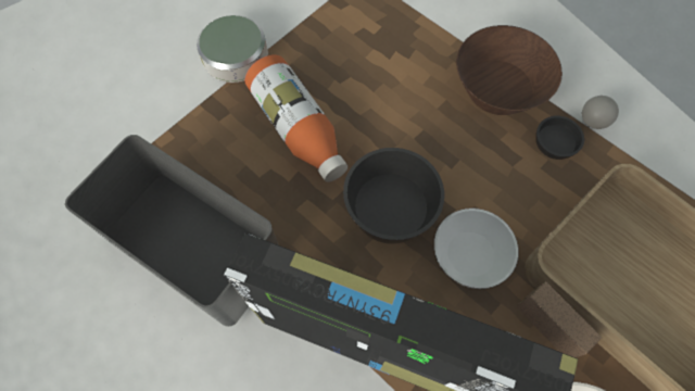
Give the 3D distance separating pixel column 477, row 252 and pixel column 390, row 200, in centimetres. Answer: 11
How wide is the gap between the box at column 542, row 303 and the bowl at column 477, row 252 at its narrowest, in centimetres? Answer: 3
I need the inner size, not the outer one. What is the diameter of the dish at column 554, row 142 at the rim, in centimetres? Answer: 5
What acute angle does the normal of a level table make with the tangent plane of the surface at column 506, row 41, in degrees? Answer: 27
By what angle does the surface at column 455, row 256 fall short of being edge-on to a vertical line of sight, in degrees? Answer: 89
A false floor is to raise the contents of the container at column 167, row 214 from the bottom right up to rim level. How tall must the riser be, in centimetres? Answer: 9
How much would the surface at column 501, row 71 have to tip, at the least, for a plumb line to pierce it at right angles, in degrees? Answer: 0
